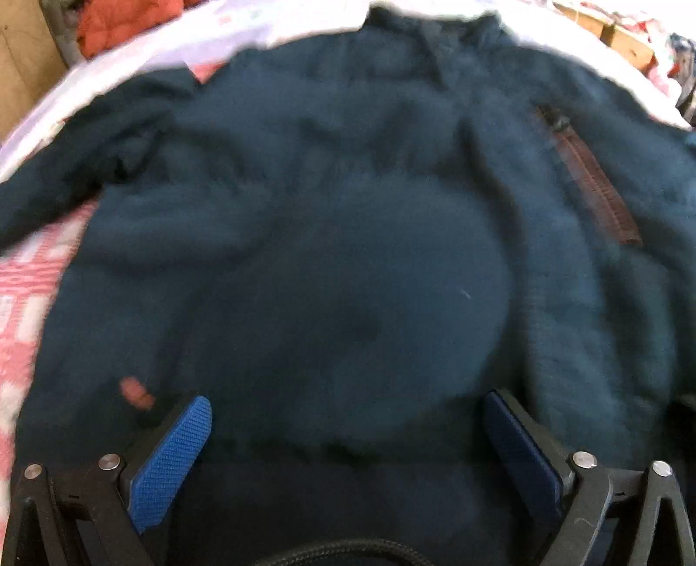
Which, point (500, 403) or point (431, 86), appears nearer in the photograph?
point (500, 403)

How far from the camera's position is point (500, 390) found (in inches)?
3.55

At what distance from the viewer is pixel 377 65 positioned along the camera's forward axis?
0.17 metres

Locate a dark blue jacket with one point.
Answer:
(348, 243)

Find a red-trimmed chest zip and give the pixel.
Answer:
(596, 173)

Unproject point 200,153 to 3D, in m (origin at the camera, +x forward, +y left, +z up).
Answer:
(0.133, 0.084, 0.077)

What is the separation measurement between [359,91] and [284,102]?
5.0 cm

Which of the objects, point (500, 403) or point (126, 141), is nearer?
point (500, 403)

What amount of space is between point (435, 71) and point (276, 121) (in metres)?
0.14

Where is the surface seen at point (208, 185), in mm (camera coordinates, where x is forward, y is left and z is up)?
(126, 71, 52)

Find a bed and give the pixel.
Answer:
(26, 304)

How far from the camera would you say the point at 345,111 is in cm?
14.1

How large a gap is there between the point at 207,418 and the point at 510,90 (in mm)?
298

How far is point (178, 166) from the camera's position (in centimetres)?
13.0

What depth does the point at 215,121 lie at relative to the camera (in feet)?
0.46

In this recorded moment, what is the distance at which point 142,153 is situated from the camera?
0.14 m

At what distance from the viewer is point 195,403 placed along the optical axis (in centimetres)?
8.6

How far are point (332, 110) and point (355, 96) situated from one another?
24mm

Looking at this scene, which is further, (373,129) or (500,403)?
(373,129)

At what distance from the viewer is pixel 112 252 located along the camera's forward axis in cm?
10.2
